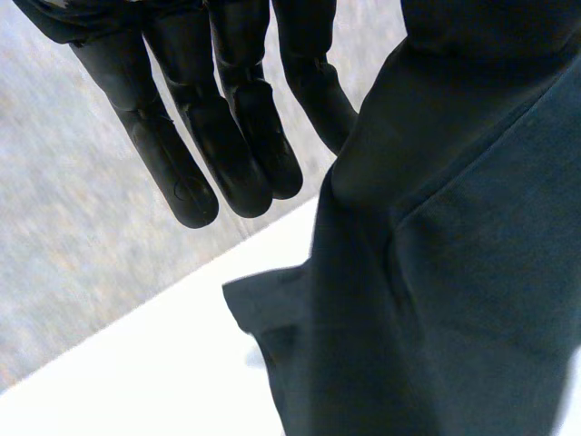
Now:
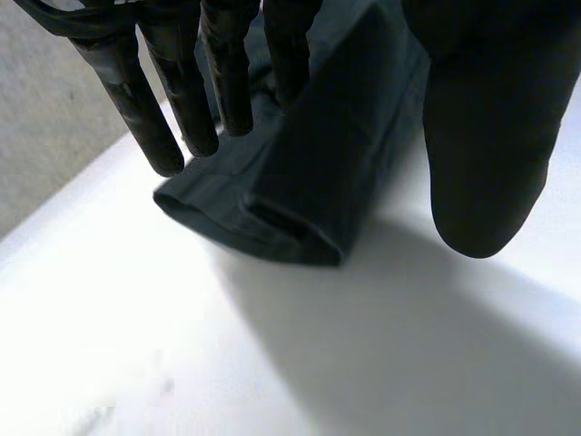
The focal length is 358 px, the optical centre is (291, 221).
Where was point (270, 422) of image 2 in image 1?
out of view
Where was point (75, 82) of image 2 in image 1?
[142, 241]
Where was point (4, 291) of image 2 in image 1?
out of view
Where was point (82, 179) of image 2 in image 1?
[120, 326]
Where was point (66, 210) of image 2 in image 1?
[99, 360]
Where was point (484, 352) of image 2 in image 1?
out of view
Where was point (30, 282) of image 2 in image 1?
out of view
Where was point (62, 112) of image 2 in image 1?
[122, 264]
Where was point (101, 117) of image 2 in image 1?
[153, 271]
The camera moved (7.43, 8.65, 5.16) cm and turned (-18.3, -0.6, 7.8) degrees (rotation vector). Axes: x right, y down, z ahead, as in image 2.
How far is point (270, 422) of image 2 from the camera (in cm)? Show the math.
Same point in image 1: out of view, so can't triangulate
Estimated depth ≈ 25.8 cm
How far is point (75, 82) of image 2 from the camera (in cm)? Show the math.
Same point in image 1: (142, 241)
Lens distortion: small
Corrected for the turn = (142, 241) rotated by (18.3, 0.6, -7.8) degrees = (139, 146)
Parallax in x = 139 - 75 = 64 px
Pixels from centre = 139 - 291 = -152 px
Depth = (focal length * move right - pixels from centre * move ahead) / parallax = (358 * 7.43 - (-152) * 5.16) / 64 = (2659.94 - (-784.32)) / 64 = 3444.26 / 64 = 53.8 cm
